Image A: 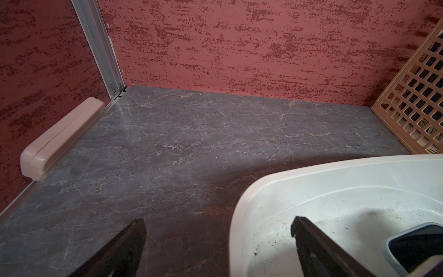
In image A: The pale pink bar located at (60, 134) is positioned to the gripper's left.
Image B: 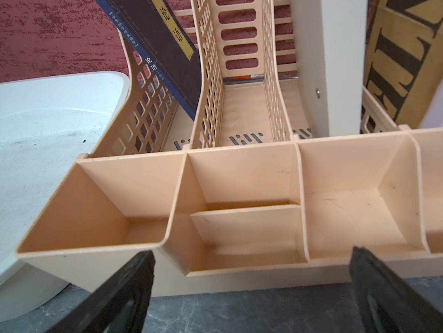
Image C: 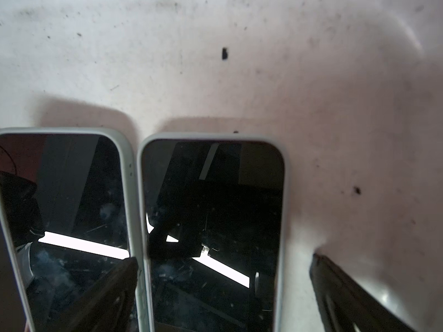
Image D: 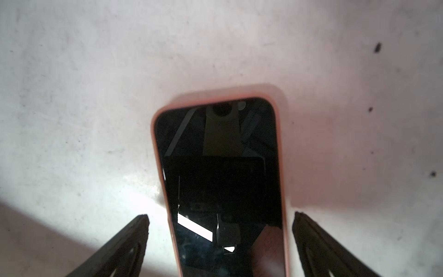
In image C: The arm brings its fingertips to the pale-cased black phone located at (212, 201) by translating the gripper one centimetre to the left, three centimetres up and two centimetres forward.
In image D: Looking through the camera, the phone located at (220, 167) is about ten centimetres away.
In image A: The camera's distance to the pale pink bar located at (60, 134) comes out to twenty-five centimetres.
